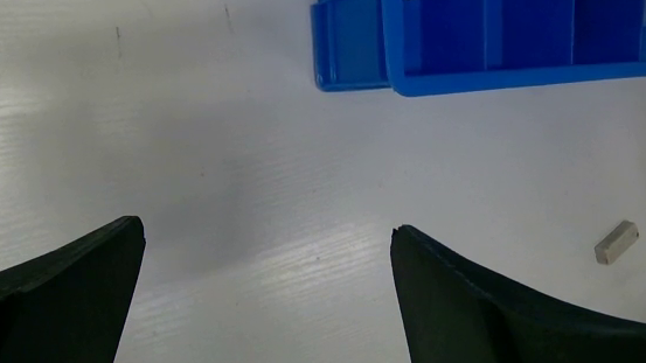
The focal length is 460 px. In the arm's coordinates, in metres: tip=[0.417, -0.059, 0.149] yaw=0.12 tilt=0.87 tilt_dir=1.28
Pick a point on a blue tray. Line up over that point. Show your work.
Blue tray: at (537, 1)
Spot straight below the gripper: (175, 186)
Error right in the image: about 0.258 m
Error up in the image: about 0.130 m
Image right, in the arm's axes = (cos(yaw), sin(yaw)) = (cos(0.12), sin(0.12)) = (0.993, 0.120)
Image up, in the arm's axes = (-sin(yaw), cos(yaw)) = (-0.120, 0.993)
Move = error right * image right + error up * image up = 0.258 * (0.993, 0.120) + 0.130 * (-0.120, 0.993) = (0.241, 0.160) m
Goal = tip + move = (0.417, -0.059) + (0.241, 0.160) = (0.658, 0.101) m
Distance to move = sqrt(0.241^2 + 0.160^2) = 0.289 m
Already lined up (within 0.02 m)? 0.289 >= 0.02, so no
